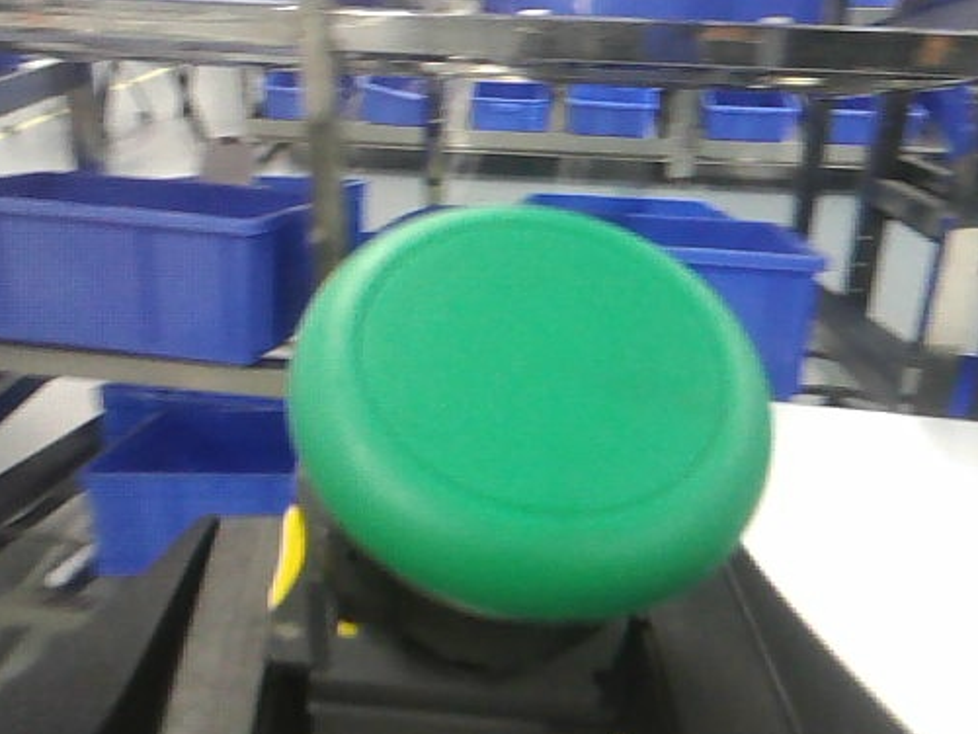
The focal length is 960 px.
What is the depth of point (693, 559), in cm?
7.4
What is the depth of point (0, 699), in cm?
7.6
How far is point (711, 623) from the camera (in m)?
0.092
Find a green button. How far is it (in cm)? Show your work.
Pixel: (529, 416)
Opposite edges: (289, 412), (768, 412)
Apparent size = 768 - 289 = 479 px
Physical size ≈ 4.0 cm
Depth = focal length · physical size / apparent size = 960 · 4.0 / 479 = 8.0 cm
